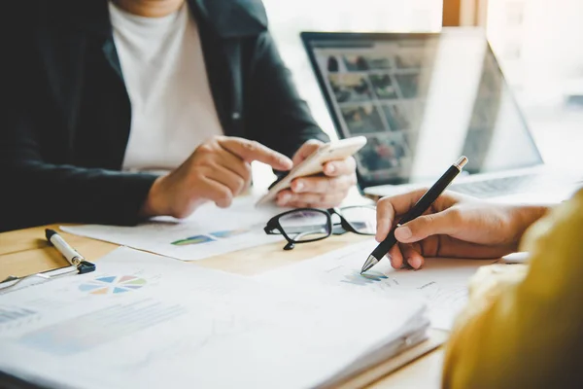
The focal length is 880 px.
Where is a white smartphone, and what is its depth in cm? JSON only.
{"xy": [316, 163], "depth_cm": 102.3}
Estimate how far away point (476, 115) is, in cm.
129.6
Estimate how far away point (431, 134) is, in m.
1.257
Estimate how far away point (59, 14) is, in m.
1.209
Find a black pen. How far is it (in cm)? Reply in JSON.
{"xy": [416, 212], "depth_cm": 83.2}
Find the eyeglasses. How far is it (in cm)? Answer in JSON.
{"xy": [322, 223], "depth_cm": 98.8}
